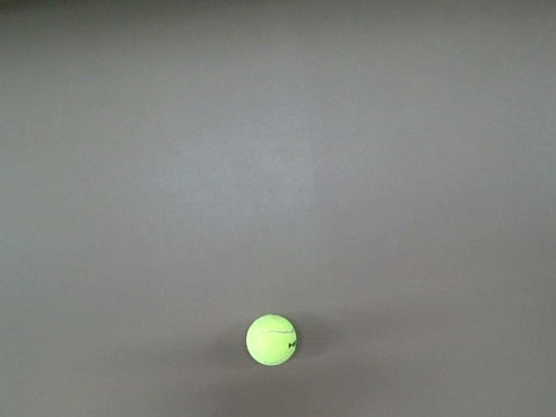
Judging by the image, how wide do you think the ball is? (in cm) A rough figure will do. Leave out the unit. 6
